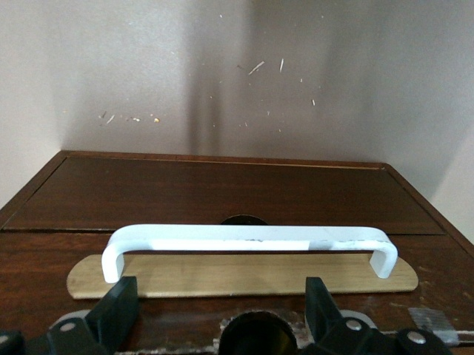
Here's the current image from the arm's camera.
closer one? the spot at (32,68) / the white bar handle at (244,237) The white bar handle at (244,237) is in front.
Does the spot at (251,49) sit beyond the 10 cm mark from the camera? yes
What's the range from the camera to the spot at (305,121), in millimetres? Around 285 mm.
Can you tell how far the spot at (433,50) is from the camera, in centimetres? 25.7 cm.
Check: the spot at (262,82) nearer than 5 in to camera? no
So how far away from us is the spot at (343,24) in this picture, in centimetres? Looks like 24.0 cm.
